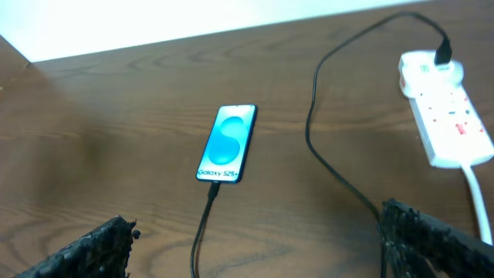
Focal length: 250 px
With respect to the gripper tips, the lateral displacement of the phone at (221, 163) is 3.8 centimetres left.
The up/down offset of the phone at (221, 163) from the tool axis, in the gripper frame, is 13.3 centimetres down.
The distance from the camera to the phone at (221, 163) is 40.2 centimetres.
